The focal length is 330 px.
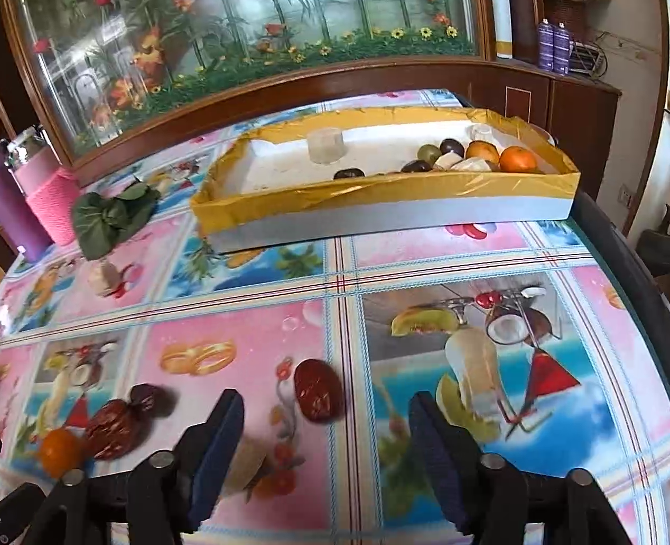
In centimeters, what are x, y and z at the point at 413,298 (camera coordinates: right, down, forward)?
(4.5, 1.4, 18.4)

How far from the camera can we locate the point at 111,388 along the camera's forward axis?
16.9 cm

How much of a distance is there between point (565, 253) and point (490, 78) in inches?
45.61

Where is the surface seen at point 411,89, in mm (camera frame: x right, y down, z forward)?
(278, -674, 1027)

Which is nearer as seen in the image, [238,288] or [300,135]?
[238,288]

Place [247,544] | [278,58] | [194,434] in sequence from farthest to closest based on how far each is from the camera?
[278,58], [247,544], [194,434]

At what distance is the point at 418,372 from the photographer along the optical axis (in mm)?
150

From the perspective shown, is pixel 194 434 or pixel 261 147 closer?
pixel 194 434

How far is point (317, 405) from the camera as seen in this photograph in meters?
0.132

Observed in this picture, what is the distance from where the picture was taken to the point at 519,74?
90.4 centimetres

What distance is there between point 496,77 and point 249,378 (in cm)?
131.9

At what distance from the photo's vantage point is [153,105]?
1030mm

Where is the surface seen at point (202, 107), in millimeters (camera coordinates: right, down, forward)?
(-474, -620, 1016)

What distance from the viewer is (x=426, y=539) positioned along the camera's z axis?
0.306 feet

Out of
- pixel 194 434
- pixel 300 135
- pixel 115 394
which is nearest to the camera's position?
pixel 194 434

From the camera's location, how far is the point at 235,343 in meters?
0.181

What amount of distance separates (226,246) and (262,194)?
0.193ft

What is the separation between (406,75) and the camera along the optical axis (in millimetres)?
990

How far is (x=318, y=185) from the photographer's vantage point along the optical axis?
0.197 meters

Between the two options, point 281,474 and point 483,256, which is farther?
point 483,256

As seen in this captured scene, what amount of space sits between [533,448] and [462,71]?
1.258 meters

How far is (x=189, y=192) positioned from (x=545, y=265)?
1.205 feet

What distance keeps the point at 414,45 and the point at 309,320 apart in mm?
1223
